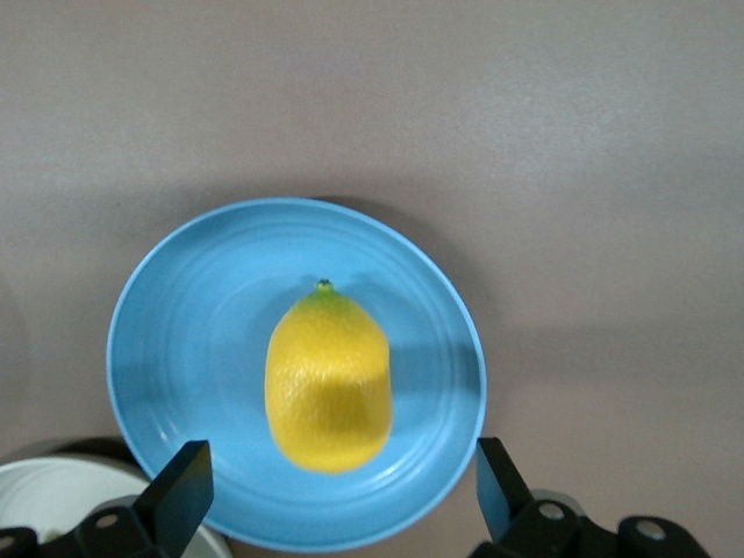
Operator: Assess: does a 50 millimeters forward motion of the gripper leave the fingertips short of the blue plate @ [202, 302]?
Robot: Yes.
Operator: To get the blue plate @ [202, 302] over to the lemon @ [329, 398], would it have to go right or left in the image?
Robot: Right.
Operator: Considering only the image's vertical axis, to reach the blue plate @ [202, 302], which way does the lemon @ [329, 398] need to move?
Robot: Up.
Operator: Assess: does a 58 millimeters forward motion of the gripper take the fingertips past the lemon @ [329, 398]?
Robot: Yes.
